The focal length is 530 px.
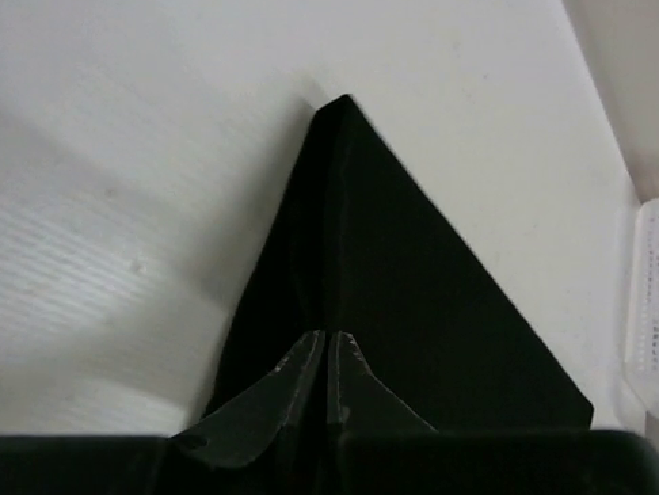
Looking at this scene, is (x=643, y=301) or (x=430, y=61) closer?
(x=430, y=61)

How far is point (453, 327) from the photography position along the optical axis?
329 mm

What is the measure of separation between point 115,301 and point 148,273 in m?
0.015

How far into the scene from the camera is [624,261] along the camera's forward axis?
68.4 cm

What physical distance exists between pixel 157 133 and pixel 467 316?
0.231 metres

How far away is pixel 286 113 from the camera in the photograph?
0.772ft

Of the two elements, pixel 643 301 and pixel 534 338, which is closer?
pixel 534 338

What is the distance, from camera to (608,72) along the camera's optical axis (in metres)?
0.635

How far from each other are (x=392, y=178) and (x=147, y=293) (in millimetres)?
154

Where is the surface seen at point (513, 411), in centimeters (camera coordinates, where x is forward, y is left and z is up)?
(39.1, -14.0, -12.5)

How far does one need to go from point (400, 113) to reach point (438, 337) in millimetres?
132

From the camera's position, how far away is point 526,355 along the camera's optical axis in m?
0.412

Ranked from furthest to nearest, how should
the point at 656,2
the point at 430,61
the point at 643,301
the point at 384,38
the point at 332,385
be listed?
the point at 643,301 > the point at 656,2 > the point at 430,61 > the point at 384,38 > the point at 332,385

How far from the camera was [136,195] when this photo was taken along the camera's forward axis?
180mm

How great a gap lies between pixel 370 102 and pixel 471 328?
162mm

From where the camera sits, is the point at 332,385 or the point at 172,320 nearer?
the point at 332,385

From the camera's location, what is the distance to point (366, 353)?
0.263 m

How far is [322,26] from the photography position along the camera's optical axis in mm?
257

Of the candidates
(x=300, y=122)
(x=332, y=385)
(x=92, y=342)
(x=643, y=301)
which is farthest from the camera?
(x=643, y=301)

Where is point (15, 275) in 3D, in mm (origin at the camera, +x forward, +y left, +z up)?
(150, 89, -8)

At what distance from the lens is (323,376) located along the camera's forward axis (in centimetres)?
12.0

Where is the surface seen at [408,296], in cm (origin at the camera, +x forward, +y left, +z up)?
(29.3, -4.4, -2.7)

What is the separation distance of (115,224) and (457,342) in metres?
0.228
